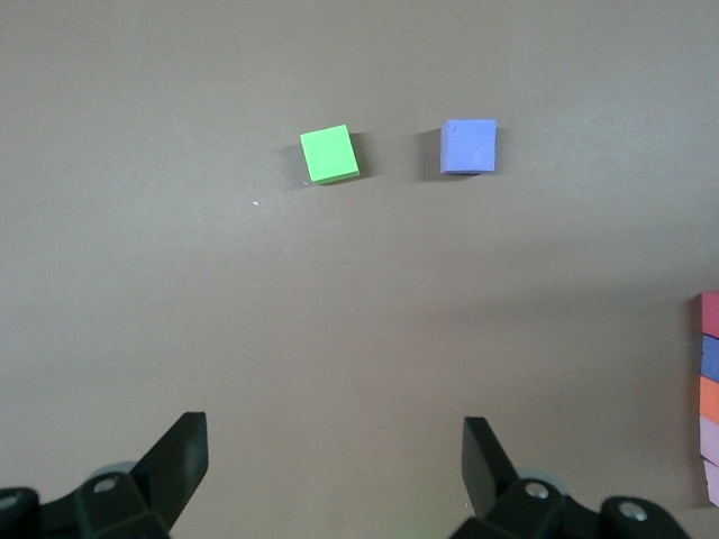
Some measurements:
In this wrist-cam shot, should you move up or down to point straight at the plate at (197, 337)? can't see any plate
Where is the green cube at (329, 154) left-right relative to the gripper fingers, and how far (centimetres)? left by 3.2 centimetres
